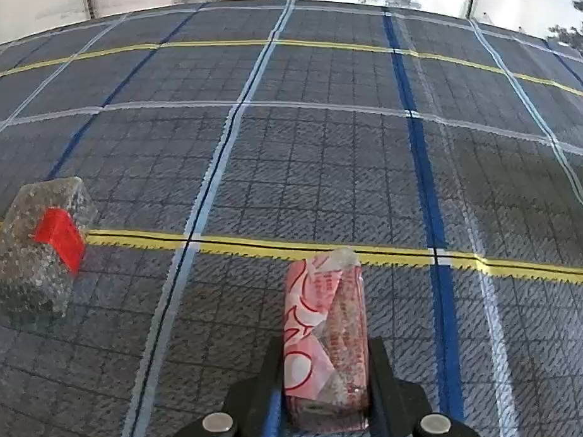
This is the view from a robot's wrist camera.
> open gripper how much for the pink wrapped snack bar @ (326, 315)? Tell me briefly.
About 2.3 cm.
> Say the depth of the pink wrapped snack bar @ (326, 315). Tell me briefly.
The camera is 10.6 cm from the pink wrapped snack bar @ (326, 315).
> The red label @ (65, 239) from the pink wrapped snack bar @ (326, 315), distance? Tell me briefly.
11.3 cm
